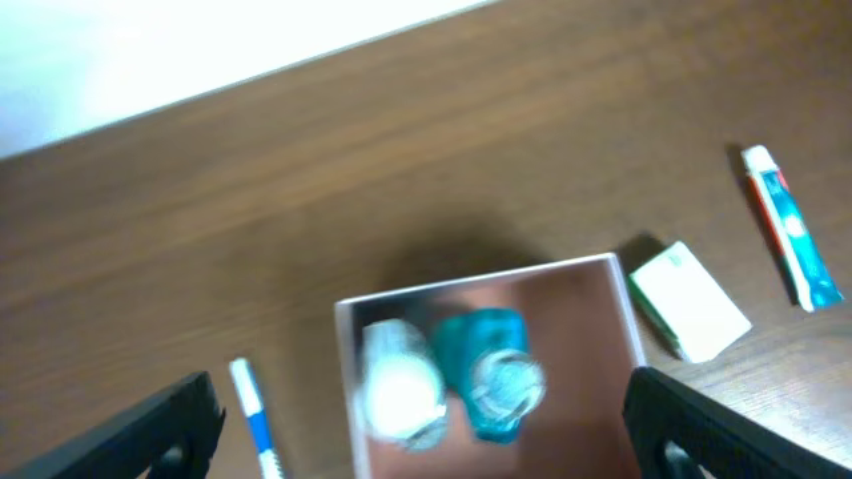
[request] In the photo, does the toothbrush at pixel 241,370 appear to the left of the hand?
[reply] yep
[request] left or right to line up w/ the teal Listerine mouthwash bottle at pixel 493,373?
[reply] right
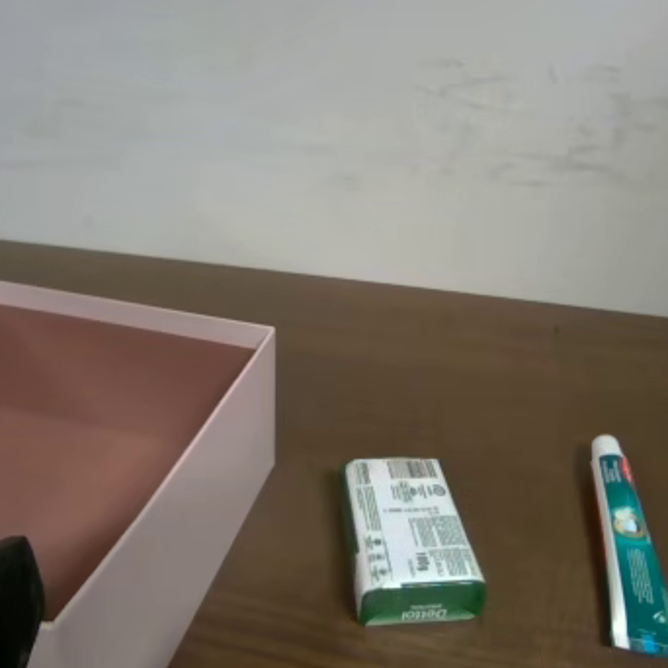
[request] In the photo, does the green-and-white carton at pixel 417,569 appear to the left of the hand?
[reply] nope
